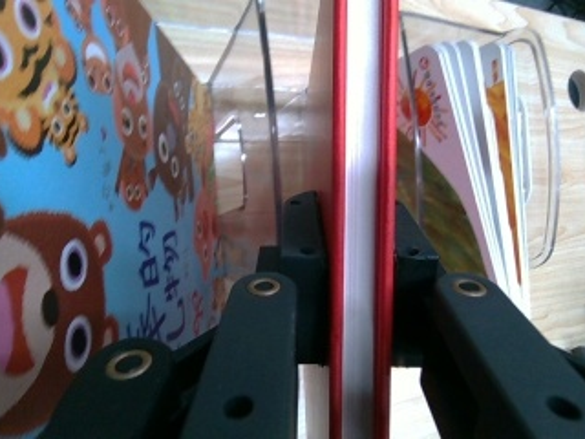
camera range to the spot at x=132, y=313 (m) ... 0.125
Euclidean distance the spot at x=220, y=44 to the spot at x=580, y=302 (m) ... 0.482
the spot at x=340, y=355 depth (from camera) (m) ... 0.077
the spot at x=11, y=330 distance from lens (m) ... 0.072
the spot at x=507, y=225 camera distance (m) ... 0.224
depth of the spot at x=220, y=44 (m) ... 0.298
